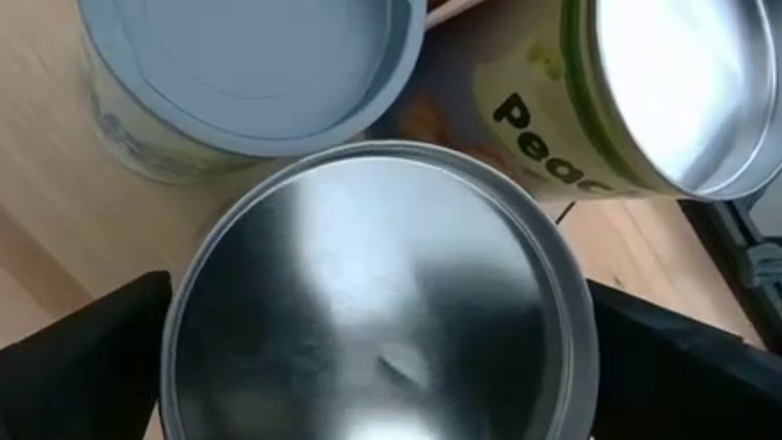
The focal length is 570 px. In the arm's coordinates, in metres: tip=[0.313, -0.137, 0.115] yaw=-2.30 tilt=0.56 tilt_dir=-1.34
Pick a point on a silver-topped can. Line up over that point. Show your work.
Silver-topped can: at (370, 333)
Spot straight below the gripper: (370, 290)
Gap right in the picture ≈ -0.011 m
Gap up in the picture ≈ -0.004 m
Picture right, in the arm's axes = (cos(yaw), sin(yaw)) = (cos(-2.30), sin(-2.30)) = (-0.666, -0.746)
Picture up, in the arm's axes = (-sin(yaw), cos(yaw)) = (0.746, -0.666)
Move = gap right * picture right + gap up * picture up = -0.011 * (-0.666, -0.746) + (-0.004) * (0.746, -0.666) = (0.004, 0.011) m
New position = tip + move = (0.313, -0.137) + (0.004, 0.011) = (0.317, -0.126) m
Length of the move = sqrt(0.004^2 + 0.011^2) = 0.012 m
Already lined up (within 0.02 m)? 0.012 < 0.02, so yes
